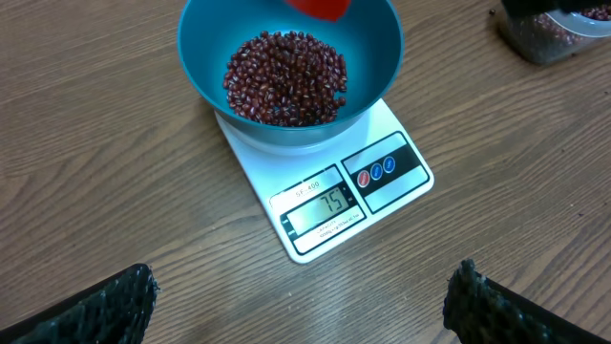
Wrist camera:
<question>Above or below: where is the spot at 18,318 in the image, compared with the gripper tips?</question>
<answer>Below.</answer>
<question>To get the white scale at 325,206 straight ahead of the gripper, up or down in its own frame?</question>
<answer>Down.</answer>
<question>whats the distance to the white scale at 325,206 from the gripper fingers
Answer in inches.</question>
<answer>6.8 inches.</answer>
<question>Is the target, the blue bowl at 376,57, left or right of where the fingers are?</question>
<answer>Right.</answer>
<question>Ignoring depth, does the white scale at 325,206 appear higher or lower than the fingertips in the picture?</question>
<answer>Higher.</answer>
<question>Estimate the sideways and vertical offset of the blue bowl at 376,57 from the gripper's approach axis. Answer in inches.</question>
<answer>2.3 inches right / 1.7 inches up.</answer>
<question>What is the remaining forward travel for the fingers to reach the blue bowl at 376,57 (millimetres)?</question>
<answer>208 millimetres.</answer>
